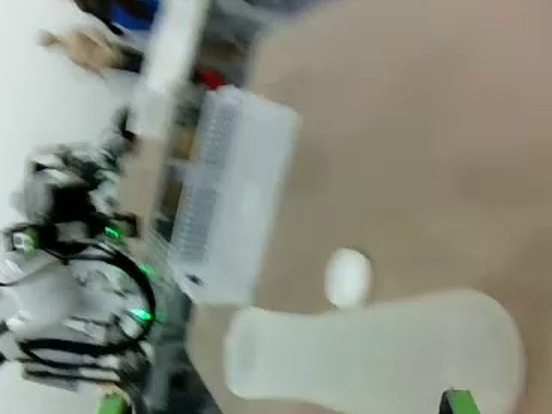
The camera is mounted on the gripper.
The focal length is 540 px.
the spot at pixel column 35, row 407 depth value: 3.107 meters.
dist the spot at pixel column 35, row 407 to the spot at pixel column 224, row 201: 2.969 meters.
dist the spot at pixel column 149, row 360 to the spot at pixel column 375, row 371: 1.761 meters.
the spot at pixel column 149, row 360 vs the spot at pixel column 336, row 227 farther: The spot at pixel column 149, row 360.
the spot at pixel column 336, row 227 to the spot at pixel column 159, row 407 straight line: 1.570 meters.
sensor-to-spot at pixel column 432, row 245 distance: 0.413 meters.
